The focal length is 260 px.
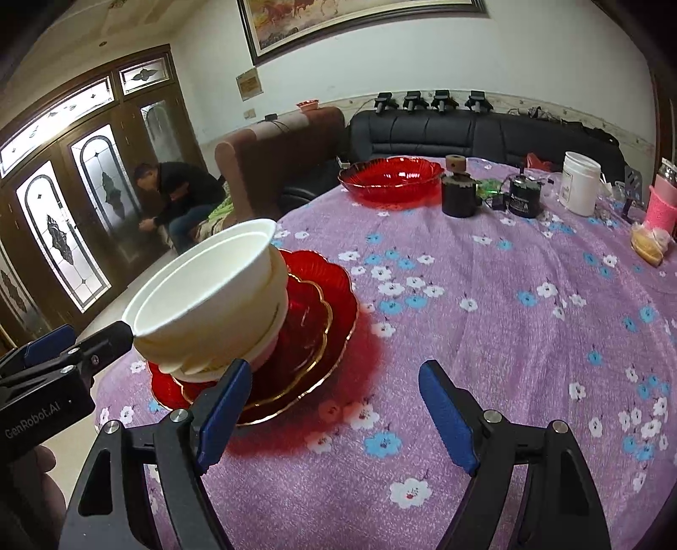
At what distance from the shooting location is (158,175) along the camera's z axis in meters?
1.466

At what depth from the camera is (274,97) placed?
1.765 meters

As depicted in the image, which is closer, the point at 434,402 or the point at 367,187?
the point at 434,402

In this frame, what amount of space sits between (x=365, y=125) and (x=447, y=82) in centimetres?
61.9

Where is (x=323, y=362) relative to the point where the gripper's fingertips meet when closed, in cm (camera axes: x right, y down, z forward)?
(-0.9, 1.3, 4.7)

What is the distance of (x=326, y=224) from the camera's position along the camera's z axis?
0.397 meters

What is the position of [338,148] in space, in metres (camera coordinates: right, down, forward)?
(0.027, -0.979, 1.584)

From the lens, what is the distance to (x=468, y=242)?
0.300 m

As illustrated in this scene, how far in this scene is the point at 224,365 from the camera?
15.7 cm

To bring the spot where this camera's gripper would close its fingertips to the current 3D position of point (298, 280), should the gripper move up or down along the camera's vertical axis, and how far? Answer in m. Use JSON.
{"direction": "up", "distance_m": 0.048}

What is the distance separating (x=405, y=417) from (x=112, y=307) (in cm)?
297.7

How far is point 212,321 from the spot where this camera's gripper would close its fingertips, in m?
0.073

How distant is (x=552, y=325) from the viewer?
182mm

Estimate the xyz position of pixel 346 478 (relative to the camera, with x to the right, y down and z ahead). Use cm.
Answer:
(0.8, 12.1, 13.7)

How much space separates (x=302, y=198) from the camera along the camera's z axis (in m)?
1.321

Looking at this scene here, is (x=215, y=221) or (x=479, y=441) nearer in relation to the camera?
(x=479, y=441)

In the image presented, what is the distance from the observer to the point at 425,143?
4.034 feet

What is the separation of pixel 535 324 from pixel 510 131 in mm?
1369

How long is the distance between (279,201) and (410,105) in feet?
3.289

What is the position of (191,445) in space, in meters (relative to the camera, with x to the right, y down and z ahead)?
(-0.044, 0.048, 0.061)

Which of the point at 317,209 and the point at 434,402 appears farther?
the point at 317,209

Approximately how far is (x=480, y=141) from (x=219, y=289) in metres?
1.476

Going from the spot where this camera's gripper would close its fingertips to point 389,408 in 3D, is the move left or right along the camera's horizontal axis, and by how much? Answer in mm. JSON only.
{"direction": "right", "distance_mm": 39}

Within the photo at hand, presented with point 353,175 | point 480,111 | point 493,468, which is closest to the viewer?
point 493,468

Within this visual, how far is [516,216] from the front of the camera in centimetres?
33.6

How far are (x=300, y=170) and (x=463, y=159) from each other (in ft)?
4.298

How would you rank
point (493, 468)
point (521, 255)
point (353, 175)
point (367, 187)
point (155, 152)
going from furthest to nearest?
1. point (155, 152)
2. point (353, 175)
3. point (367, 187)
4. point (521, 255)
5. point (493, 468)
